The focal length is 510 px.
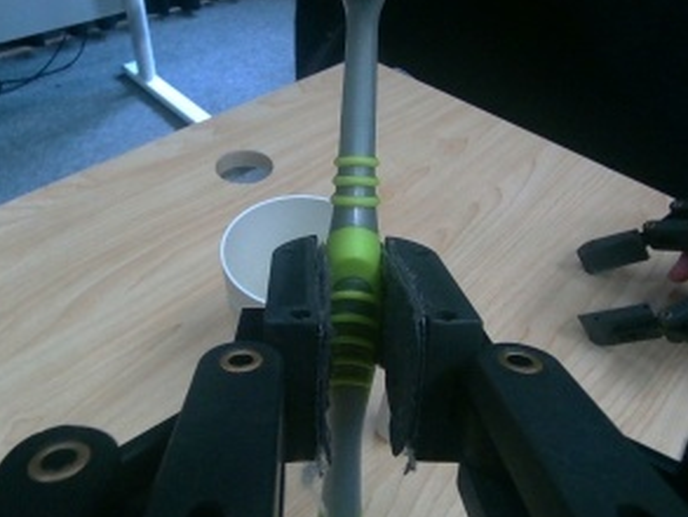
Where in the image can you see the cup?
[268,250]

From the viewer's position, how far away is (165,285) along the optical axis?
337 mm

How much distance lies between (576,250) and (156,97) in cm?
153.0

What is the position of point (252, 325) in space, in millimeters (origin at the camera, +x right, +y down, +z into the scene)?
(-16, 12, 89)

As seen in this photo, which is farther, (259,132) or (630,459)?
(259,132)

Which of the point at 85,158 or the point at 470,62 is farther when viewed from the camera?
the point at 85,158

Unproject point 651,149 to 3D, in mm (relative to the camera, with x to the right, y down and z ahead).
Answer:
(649, -232, 1135)

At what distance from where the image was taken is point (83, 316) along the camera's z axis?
31.2cm

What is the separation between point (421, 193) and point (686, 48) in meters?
0.896

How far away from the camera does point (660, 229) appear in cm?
34.8

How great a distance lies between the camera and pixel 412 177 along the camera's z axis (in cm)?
44.9

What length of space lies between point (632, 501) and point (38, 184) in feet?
5.022

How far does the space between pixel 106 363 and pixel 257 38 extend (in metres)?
1.968

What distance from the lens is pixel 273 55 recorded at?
1.921 m

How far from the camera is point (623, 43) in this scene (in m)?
1.084

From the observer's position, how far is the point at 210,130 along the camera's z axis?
469 millimetres

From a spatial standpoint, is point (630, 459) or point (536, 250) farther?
point (536, 250)

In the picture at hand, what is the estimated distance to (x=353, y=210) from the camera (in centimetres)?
10.6
